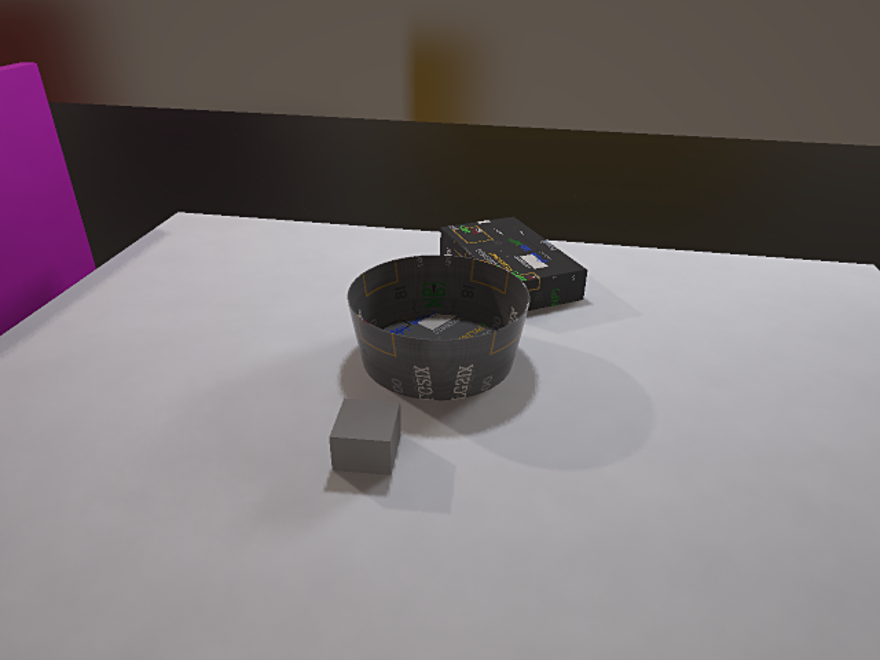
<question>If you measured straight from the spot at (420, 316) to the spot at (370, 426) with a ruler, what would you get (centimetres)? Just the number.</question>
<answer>19.5</answer>
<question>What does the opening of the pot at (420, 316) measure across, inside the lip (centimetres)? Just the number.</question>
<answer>14.5</answer>
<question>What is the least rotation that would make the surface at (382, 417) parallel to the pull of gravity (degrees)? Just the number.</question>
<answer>90</answer>
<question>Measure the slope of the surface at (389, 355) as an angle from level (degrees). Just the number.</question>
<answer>82</answer>
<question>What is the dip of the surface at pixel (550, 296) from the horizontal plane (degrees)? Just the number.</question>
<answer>90</answer>
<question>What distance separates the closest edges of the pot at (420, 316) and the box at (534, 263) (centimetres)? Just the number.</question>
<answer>2.0</answer>
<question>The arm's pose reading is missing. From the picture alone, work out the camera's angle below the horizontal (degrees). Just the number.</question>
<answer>31</answer>
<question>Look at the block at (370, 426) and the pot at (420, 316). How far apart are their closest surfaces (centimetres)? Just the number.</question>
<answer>3.9</answer>
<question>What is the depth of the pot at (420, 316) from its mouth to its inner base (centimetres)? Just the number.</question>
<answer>5.7</answer>
